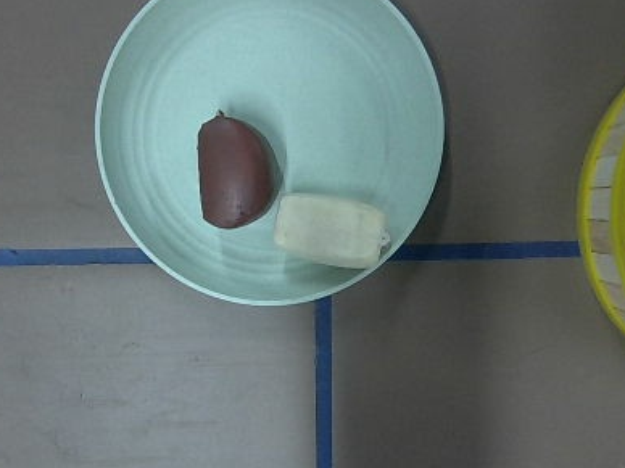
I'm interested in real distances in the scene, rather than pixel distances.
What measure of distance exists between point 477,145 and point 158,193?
0.194 m

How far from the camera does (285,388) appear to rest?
0.459 meters

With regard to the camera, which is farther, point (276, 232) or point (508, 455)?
point (508, 455)

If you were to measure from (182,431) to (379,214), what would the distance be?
0.186m

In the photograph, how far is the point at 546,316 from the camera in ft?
1.499

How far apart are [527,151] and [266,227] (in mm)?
163

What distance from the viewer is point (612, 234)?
1.309ft

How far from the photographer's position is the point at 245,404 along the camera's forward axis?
460 mm

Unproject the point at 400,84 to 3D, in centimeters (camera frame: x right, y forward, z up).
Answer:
(5.1, 44.0, 8.7)

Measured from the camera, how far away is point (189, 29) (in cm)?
44.2

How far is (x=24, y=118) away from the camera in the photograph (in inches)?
17.81

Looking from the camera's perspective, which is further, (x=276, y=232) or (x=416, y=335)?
(x=416, y=335)

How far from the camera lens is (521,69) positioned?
1.480 ft

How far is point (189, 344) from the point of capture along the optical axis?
0.458 meters

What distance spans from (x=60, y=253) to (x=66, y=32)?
13.3 centimetres

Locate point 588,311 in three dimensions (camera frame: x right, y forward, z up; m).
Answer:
(0.168, 0.456, -0.047)

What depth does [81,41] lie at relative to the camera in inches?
17.74

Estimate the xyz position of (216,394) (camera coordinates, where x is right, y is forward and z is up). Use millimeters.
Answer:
(-60, 459, -100)

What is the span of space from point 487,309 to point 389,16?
0.601 feet

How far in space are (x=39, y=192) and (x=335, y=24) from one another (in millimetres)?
206
